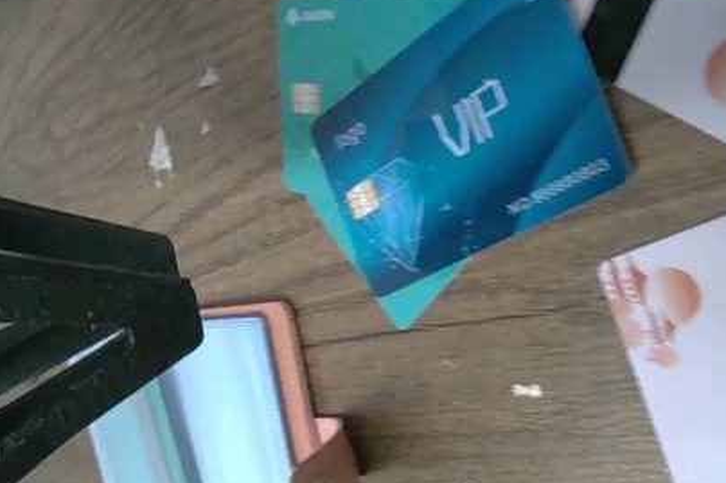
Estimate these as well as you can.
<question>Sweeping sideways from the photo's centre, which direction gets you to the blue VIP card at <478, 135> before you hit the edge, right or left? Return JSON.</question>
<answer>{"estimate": "right"}</answer>
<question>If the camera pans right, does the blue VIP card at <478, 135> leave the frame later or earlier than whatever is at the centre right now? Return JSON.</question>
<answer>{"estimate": "later"}</answer>
